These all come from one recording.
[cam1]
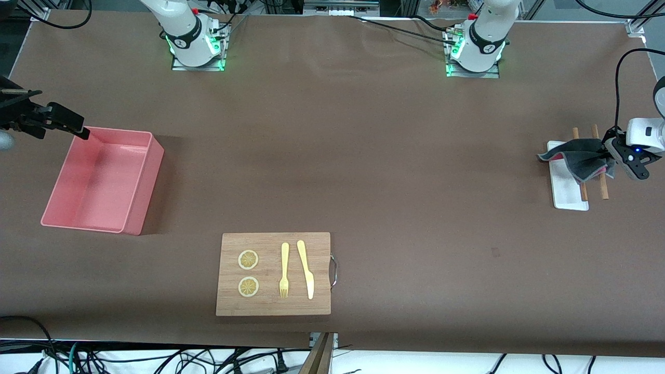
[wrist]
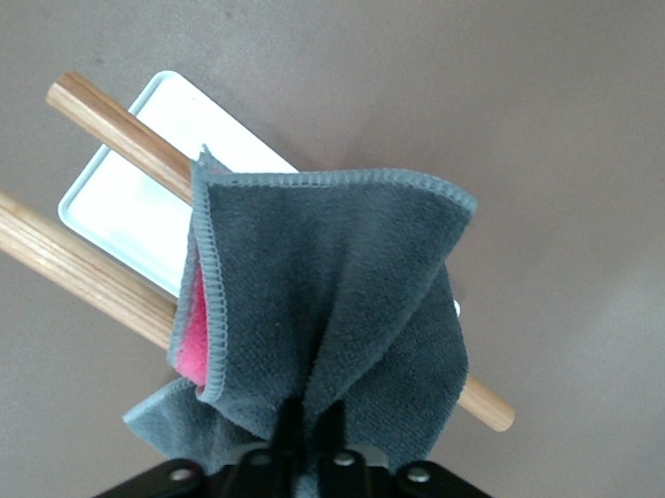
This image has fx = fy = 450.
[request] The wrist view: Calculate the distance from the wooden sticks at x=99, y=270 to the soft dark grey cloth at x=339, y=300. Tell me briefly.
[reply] Best guess: 3.1 in.
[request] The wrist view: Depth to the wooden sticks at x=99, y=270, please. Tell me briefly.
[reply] I'd say 5.7 in.
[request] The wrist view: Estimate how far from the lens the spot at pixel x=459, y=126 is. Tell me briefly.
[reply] The spot at pixel x=459, y=126 sits about 11.4 in away.
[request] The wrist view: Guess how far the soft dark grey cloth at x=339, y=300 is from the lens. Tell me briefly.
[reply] 6.0 in.
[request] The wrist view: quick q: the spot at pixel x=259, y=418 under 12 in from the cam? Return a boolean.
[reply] true
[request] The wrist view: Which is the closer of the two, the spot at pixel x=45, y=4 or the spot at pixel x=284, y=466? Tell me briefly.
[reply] Should be the spot at pixel x=284, y=466.
